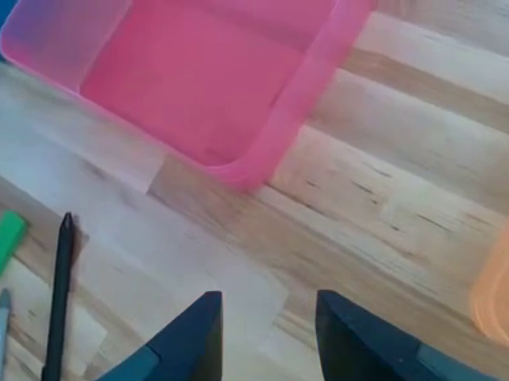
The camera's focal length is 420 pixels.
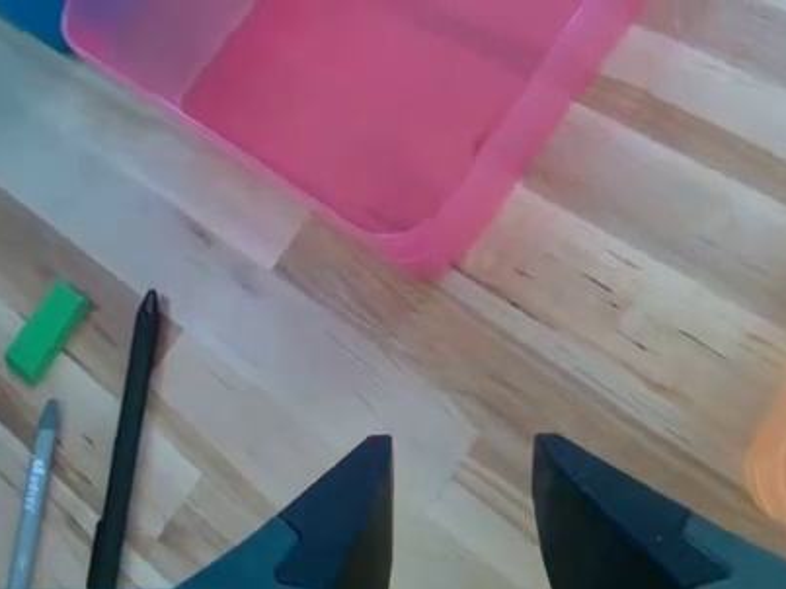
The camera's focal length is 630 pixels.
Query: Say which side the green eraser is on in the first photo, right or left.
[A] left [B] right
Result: A
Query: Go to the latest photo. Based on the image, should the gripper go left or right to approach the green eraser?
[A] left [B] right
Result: A
